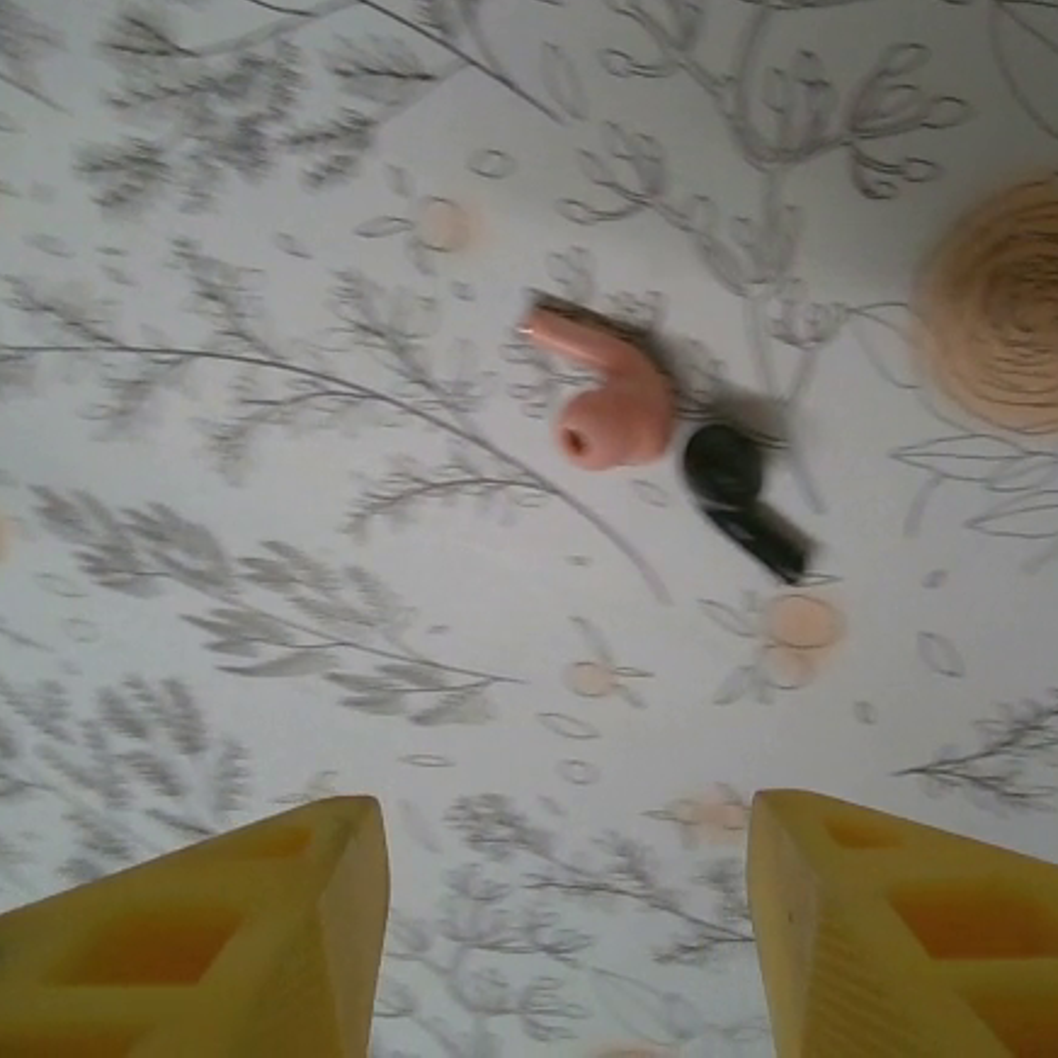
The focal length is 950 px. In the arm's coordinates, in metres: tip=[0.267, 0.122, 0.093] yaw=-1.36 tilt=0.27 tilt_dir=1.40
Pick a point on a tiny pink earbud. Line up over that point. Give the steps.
Tiny pink earbud: pixel (615, 425)
Spot straight below the gripper: (675, 524)
Offset right in the image: about -0.007 m
Offset up in the image: about 0.023 m
Image right, in the arm's axes = (cos(yaw), sin(yaw)) = (cos(-1.36), sin(-1.36)) = (0.209, -0.978)
Image up, in the arm's axes = (-sin(yaw), cos(yaw)) = (0.978, 0.209)
Move = offset right * image right + offset up * image up = -0.007 * (0.209, -0.978) + 0.023 * (0.978, 0.209) = (0.021, 0.012) m
New position = tip + move = (0.267, 0.122) + (0.021, 0.012) = (0.288, 0.134) m
Length of the move = sqrt(0.021^2 + 0.012^2) = 0.024 m
Already lined up (within 0.02 m)? 0.024 >= 0.02, so no
